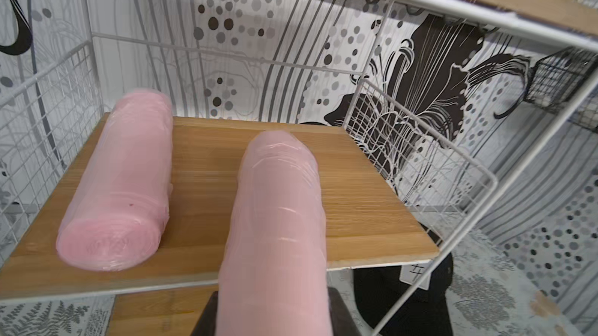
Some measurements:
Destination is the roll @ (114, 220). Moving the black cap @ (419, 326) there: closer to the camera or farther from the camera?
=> closer
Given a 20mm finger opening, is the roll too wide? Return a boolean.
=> true
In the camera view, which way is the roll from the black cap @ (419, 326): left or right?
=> left
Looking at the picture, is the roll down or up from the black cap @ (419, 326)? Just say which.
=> up
